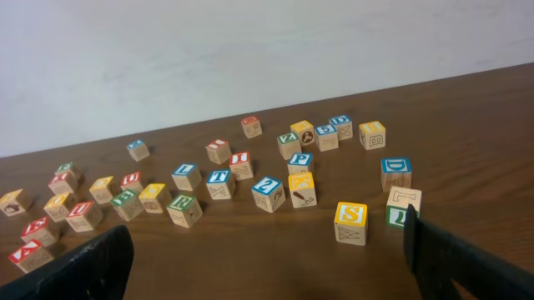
Align with the red-faced cube at 37,232: left or right?
(A) right
(B) left
Answer:
(B)
What's the remaining forward stroke to the block at 351,212?
(A) 3 inches
(B) 6 inches
(C) 2 inches
Answer:
(B)
Need to know: does aligning with the block at 351,212 require a leftward move of the jaws?
(A) No
(B) Yes
Answer:
(A)
The red-faced cube at 37,232 is how far from the camera?
(A) 14 inches
(B) 38 inches
(C) 23 inches
Answer:
(A)
